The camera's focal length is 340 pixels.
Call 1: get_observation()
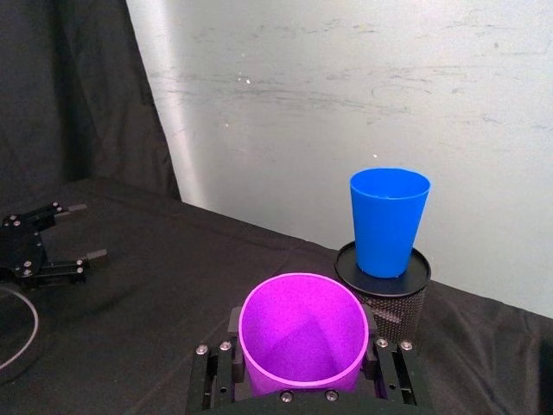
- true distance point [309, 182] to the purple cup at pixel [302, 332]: 672 mm
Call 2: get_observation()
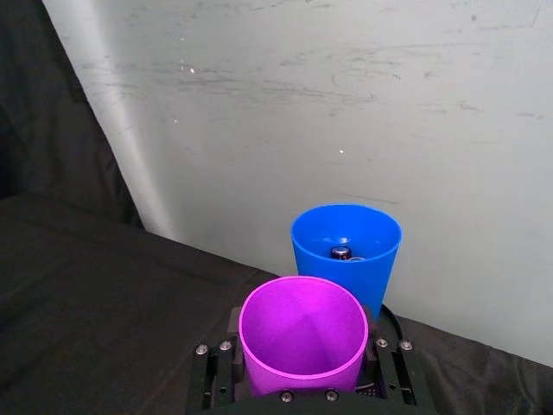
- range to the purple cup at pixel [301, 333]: 144 mm
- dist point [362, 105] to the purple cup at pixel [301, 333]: 481 mm
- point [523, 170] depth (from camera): 485 mm
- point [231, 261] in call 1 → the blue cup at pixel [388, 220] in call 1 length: 278 mm
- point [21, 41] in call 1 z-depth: 675 mm
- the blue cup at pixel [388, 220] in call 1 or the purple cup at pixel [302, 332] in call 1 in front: the purple cup
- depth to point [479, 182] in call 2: 523 mm
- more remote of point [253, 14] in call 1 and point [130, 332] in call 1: point [253, 14] in call 1
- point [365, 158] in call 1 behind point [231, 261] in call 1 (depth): 231 mm
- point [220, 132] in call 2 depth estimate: 732 mm
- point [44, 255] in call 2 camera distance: 504 mm
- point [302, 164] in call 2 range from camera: 670 mm
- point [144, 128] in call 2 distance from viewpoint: 849 mm
